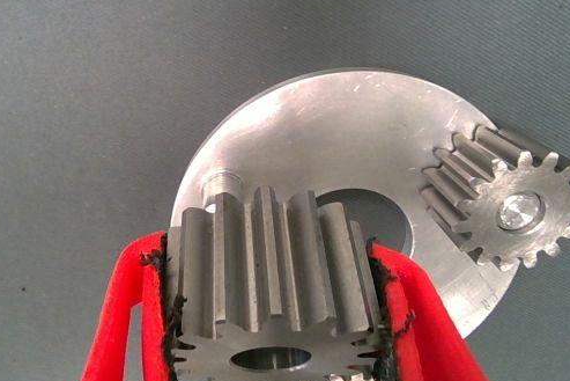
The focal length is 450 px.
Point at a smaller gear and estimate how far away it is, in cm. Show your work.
Pixel: (503, 193)
Endpoints: (471, 255), (534, 141)
Span in the image = √((534 − 471)² + (255 − 141)²) = 130 px
Actual span ≈ 4.2 cm
Depth = focal length × actual span / span in the image = 450 × 4.2 / 130 = 14.5 cm
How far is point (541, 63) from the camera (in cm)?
16.0
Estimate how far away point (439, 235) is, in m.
0.17
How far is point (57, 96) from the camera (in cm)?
16.5
